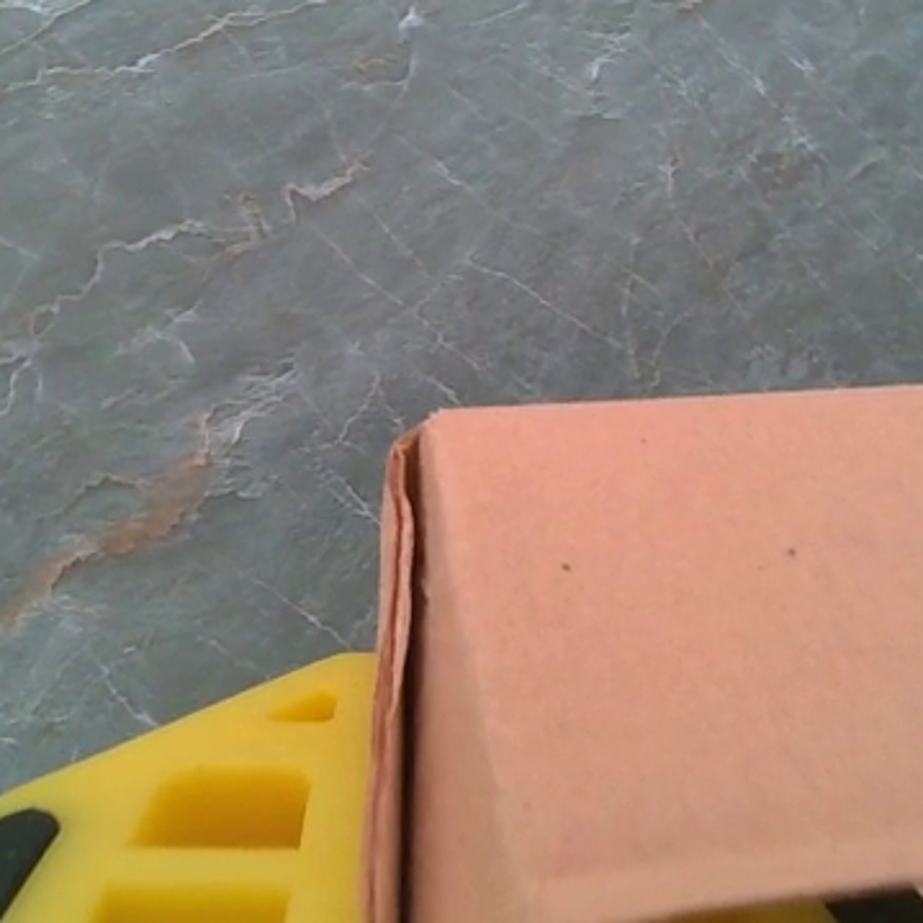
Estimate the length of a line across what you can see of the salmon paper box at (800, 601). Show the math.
Actual size ≈ 3.2 cm
Endpoints: (800, 394), (800, 896)
Size in the image = 896 - 394 = 502 px
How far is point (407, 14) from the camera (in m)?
0.20
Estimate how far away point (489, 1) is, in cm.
20.8
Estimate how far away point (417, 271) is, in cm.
18.2
